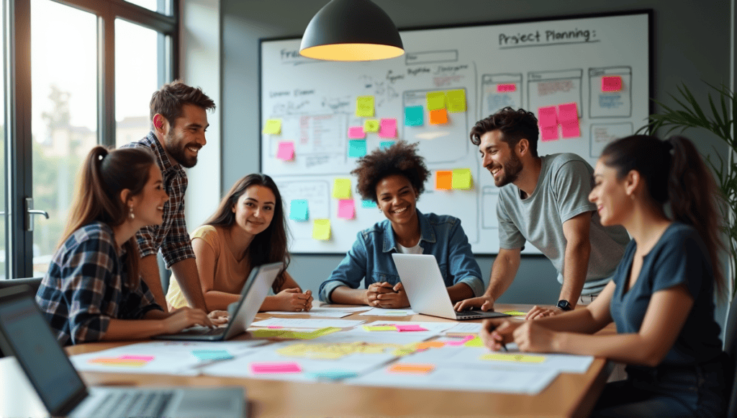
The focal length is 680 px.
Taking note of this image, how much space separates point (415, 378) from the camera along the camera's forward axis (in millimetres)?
1287

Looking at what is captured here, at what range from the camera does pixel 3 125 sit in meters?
3.23

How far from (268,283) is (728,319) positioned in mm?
1314

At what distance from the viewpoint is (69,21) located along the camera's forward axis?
3.67 m

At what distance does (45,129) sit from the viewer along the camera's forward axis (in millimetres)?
3473

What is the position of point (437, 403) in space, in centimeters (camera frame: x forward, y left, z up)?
(111, -11, -32)

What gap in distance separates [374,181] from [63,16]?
197cm

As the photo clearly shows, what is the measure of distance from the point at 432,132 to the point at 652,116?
1.26 m

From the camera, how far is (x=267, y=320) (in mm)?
2203

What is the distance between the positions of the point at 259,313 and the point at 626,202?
1343mm

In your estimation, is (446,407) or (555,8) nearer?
(446,407)

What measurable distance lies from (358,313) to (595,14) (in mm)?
2386

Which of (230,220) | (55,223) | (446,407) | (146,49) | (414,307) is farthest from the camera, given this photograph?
(146,49)

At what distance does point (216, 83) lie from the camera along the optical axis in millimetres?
4422

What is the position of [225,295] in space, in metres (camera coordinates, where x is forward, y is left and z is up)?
(2.58, 0.54, -0.33)

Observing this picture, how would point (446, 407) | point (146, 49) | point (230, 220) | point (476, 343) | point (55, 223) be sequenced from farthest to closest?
point (146, 49) → point (55, 223) → point (230, 220) → point (476, 343) → point (446, 407)

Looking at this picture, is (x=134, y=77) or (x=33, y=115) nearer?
(x=33, y=115)

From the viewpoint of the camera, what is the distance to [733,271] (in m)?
3.29

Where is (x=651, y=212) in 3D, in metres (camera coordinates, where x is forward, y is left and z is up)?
(1.57, -0.65, -0.01)

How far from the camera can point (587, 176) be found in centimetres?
257

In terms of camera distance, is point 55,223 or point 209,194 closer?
point 55,223

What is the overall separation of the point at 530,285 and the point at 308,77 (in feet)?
6.05

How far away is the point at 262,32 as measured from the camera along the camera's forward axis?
4.34 meters
